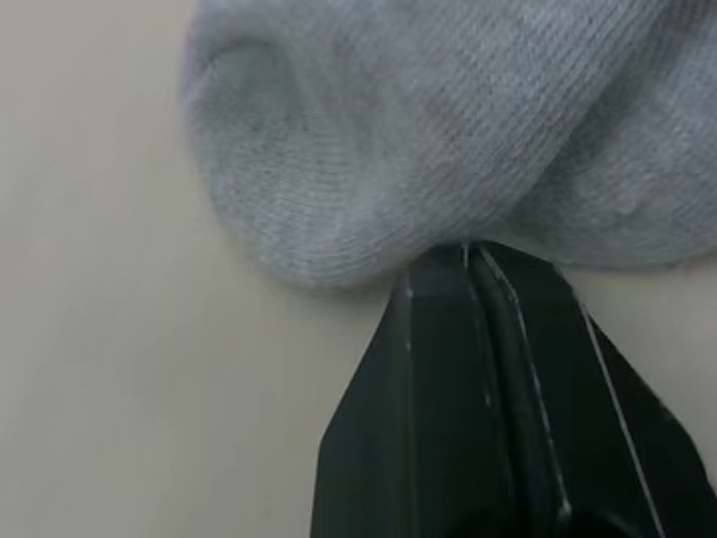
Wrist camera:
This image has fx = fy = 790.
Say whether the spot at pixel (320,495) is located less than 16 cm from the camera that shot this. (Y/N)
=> Y
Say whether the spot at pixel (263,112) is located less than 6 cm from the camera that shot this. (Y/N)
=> N
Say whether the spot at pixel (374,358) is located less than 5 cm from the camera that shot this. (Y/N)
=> N
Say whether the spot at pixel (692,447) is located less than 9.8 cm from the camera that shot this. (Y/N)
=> Y
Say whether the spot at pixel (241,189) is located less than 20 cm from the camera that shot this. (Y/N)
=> Y
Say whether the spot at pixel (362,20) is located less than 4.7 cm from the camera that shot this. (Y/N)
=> N
